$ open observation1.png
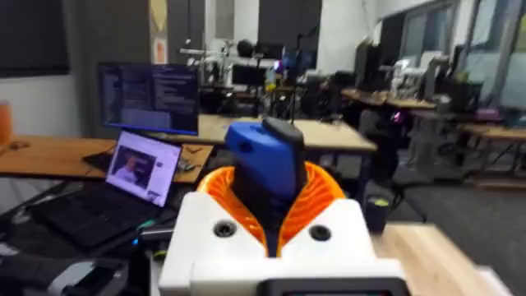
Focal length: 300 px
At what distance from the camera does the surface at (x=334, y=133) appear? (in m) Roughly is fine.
2.5 m
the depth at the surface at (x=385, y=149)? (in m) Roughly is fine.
2.2 m
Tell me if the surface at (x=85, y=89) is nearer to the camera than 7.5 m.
Yes
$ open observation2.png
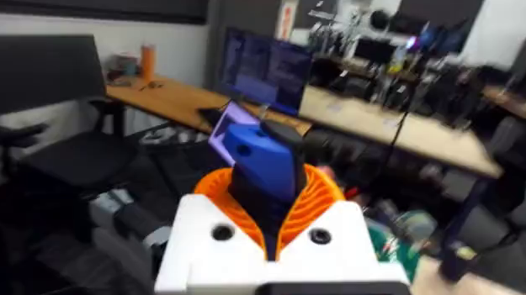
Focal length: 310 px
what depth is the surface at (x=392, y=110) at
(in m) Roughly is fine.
2.8 m
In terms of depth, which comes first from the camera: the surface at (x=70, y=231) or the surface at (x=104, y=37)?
The surface at (x=70, y=231)
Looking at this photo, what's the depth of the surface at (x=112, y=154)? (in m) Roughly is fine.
1.8 m
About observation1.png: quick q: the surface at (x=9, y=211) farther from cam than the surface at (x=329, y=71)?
No
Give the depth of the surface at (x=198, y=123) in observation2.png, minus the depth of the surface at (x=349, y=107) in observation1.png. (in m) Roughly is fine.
-4.0 m
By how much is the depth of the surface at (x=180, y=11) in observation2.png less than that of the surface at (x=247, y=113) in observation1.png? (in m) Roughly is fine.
1.5 m
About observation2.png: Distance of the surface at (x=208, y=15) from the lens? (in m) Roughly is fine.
3.2 m
